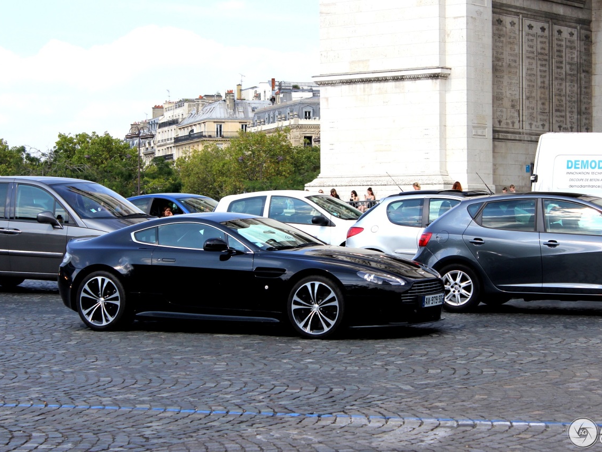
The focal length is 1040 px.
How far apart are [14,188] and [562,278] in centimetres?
779

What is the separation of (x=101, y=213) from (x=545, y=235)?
20.7 ft

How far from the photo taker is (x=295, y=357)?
8821mm

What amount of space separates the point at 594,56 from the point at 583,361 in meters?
24.6

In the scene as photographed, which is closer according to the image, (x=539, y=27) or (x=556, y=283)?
(x=556, y=283)

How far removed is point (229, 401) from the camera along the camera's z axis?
22.5 feet

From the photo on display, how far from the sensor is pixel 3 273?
1449 centimetres

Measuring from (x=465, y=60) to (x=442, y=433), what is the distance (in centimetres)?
2121

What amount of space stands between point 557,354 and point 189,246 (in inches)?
153

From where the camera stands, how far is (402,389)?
7230 mm

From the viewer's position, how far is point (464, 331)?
10.5 meters

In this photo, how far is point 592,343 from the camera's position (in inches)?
372

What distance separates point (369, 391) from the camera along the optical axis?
23.5 feet

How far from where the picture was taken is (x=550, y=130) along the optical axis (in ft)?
97.5

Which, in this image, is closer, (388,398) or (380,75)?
(388,398)

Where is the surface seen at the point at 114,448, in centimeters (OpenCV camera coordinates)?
(-101, 120, 565)

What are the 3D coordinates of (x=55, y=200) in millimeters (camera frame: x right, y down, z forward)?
(-3438, -356, 14599)

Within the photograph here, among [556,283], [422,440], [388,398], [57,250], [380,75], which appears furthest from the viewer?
[380,75]

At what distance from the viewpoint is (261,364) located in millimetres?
8463

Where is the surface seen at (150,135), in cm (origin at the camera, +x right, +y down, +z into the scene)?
(-930, -557, 6437)

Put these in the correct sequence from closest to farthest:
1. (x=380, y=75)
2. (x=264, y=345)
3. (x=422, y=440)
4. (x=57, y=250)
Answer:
(x=422, y=440), (x=264, y=345), (x=57, y=250), (x=380, y=75)

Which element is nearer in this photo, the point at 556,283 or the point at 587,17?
the point at 556,283

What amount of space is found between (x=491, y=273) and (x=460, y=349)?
313 centimetres
